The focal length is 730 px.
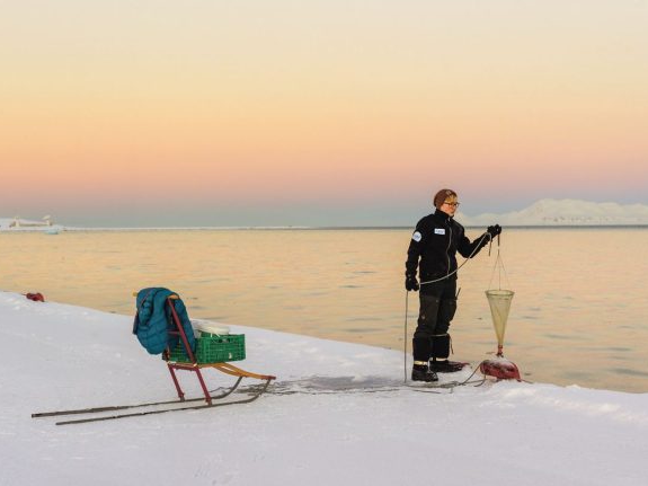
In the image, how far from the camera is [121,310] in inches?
791

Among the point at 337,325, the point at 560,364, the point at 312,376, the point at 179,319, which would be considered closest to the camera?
the point at 179,319

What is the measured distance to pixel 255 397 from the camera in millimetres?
7219

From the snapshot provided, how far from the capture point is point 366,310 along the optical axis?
19188mm

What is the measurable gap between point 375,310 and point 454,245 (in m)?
11.2

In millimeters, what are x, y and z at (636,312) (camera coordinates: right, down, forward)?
(7963, 1784, 18239)

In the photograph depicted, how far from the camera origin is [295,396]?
7370 mm

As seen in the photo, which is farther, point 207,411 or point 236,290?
point 236,290

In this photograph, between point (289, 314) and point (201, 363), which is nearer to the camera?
point (201, 363)

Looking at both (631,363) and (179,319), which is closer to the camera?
(179,319)

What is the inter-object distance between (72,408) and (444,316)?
13.2ft

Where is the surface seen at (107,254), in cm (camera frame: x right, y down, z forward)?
(-1782, 93, 6079)

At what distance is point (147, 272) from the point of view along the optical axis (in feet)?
121

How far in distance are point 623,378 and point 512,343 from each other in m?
3.25

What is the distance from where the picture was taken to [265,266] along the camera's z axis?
40237mm

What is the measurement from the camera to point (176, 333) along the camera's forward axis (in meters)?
6.60

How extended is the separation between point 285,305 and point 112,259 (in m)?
32.0

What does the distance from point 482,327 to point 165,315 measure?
10.7 m

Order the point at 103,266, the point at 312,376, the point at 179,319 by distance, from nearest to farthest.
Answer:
the point at 179,319
the point at 312,376
the point at 103,266

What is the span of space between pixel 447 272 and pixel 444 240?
355 mm

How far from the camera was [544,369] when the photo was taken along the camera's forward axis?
436 inches

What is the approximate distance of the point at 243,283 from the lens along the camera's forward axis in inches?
1123

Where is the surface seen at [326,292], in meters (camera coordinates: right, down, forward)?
(0.08, 1.65, 24.24)
